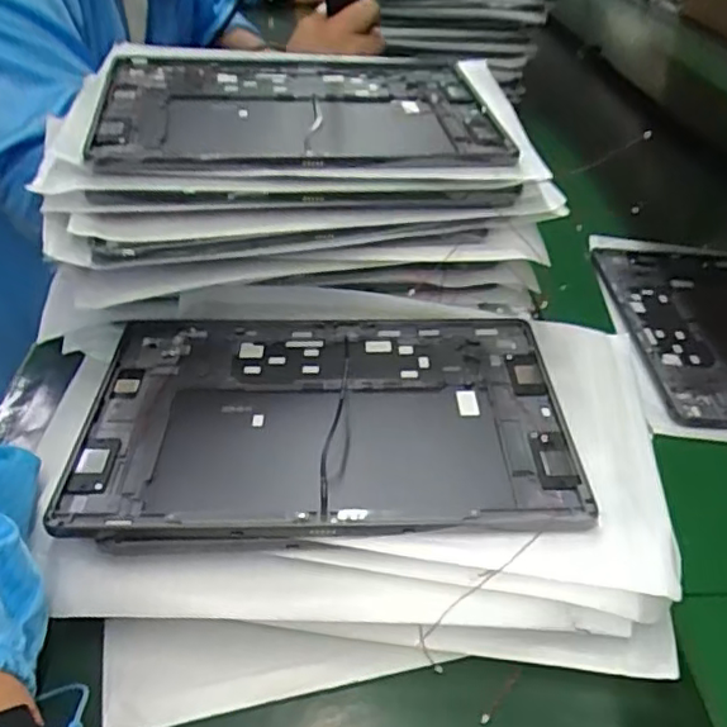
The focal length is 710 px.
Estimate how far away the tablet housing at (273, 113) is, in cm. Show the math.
Edges: (84, 149), (517, 149)
True span ~ 28.6 cm
Span in the image = 517 - 84 = 433 px
Distance from the camera = focal length * true span / span in the image = 710 * 28.6 / 433 = 46.9 cm
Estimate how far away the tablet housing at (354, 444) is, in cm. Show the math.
Edges: (48, 507), (595, 500)
True span ~ 29.9 cm
Span in the image = sqrt((595 - 48)**2 + (507 - 500)**2) = 547 px
Distance from the camera = focal length * true span / span in the image = 710 * 29.9 / 547 = 38.8 cm
